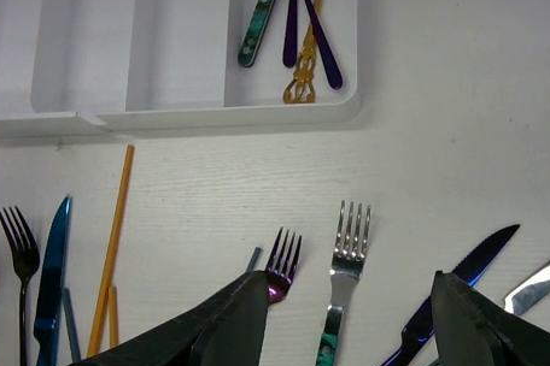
From the camera's view, which side of the gripper, left or right, is the same side the silver knife at 548,278 is on?
[1] left [2] right
[2]
If the robot was trying to centre the silver knife at 548,278, did its aim overshoot to the left?
[1] no [2] yes
[2]
If the dark knife at 419,329 were pushed farther away from the gripper in the camera view, which side of the gripper would it end up on, right or left?
[1] right [2] left
[1]
Which edge of the image, left or right, should be trimmed inward to remove the purple fork at 280,271 while keeping the dark knife at 419,329?
[1] right [2] left
[2]
Going to the purple fork at 280,271 and then back again, does the gripper move leftward first, in the camera's view?
[1] no [2] yes
[2]
Is the tray at 103,30 less or more of a hazard to an arm working on the left side of the view than to one on the right?
[1] less [2] more
[2]
